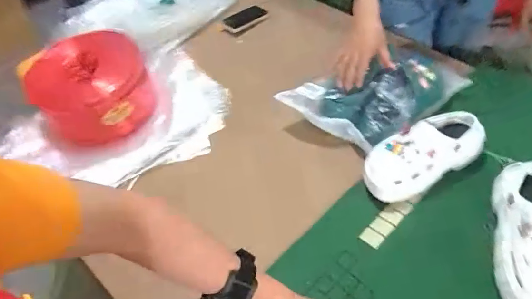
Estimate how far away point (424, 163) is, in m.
0.681
